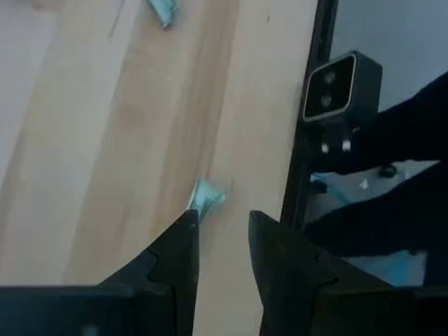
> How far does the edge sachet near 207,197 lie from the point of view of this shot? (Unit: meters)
0.207 m.
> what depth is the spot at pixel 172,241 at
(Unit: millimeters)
79 mm.
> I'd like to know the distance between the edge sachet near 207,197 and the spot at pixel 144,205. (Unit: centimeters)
4.3 cm.
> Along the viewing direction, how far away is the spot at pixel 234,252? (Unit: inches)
8.6 in.
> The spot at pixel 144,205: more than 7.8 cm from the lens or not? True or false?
True.
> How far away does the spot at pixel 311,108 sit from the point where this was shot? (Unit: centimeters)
23.1 cm.
